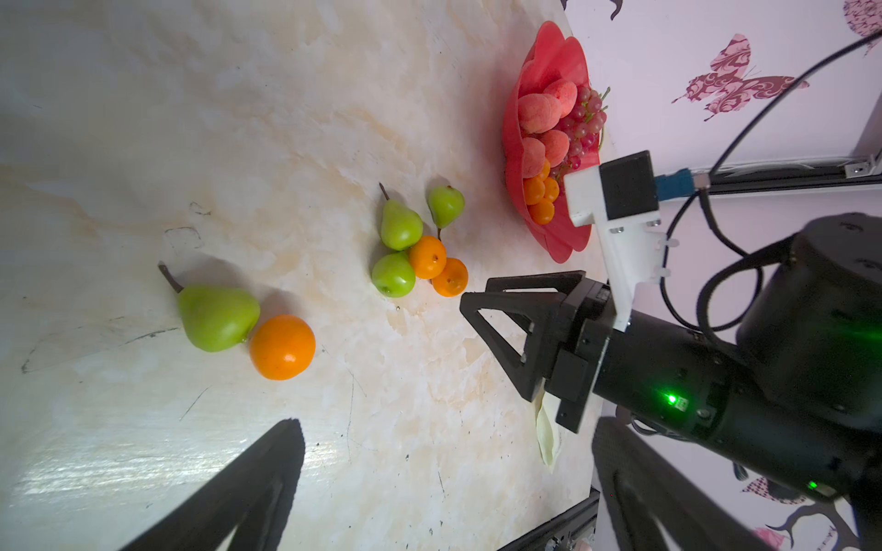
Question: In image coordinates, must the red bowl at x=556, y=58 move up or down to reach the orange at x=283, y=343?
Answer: Down

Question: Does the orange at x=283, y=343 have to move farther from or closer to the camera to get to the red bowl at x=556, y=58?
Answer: Farther

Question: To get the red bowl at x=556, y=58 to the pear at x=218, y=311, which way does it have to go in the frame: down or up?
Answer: Down

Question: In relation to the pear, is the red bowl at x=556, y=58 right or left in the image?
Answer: Right

